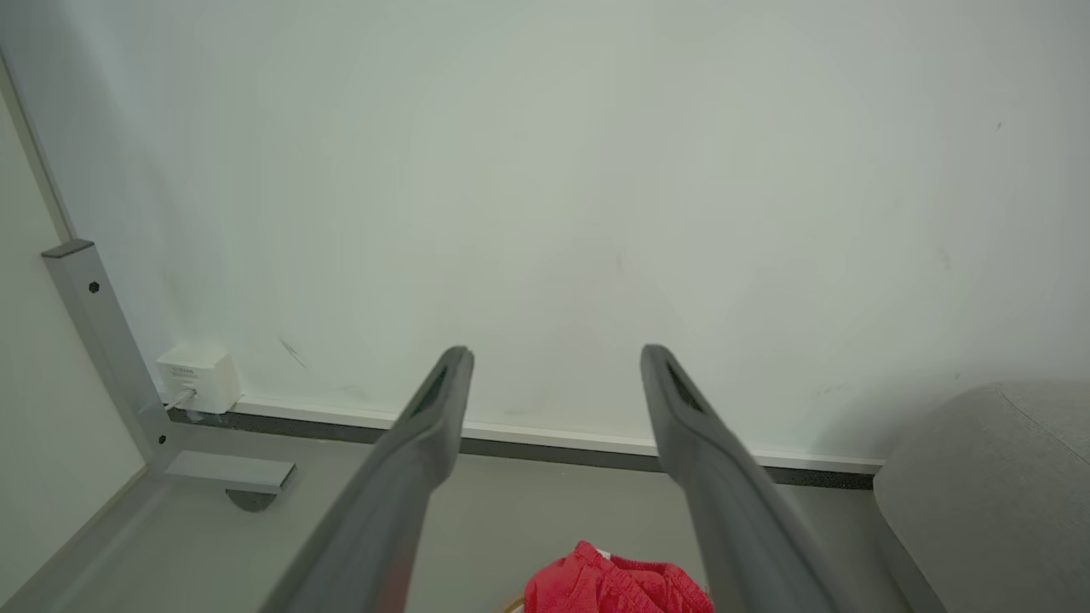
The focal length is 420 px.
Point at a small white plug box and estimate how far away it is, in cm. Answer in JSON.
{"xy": [200, 375], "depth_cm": 59.5}
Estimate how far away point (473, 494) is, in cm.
64.7
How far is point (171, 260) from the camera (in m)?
0.556
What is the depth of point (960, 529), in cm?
45.2
